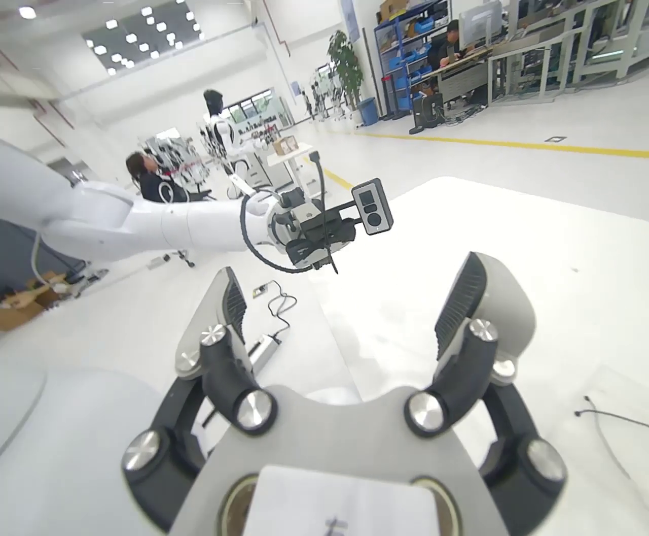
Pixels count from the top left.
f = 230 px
Q: Find the distance between the surface at (97, 414) and the surface at (387, 12). I need it in centimetres.
A: They're about 571 centimetres apart.
Q: Distance from camera to the surface at (387, 12) minus distance to the surface at (187, 311): what is it, in centimetres?
A: Around 197 centimetres deeper.
Q: Measure the surface at (187, 311) to the surface at (167, 386), straight line. I need it in centimetres.
A: They're about 70 centimetres apart.
Q: does the surface at (373, 107) sit further than 300 centimetres away from the lens
A: Yes
Q: Tell me the distance between the camera and the surface at (88, 347). I need it in centimetres.
A: 202 centimetres, roughly.
Q: Between the surface at (97, 414) and the surface at (167, 386), which is at greater depth?
A: That would be the surface at (167, 386).
Q: Compute the depth of the surface at (600, 93) in camera coordinates. I need it in centimetres.
A: I'd estimate 247 centimetres.
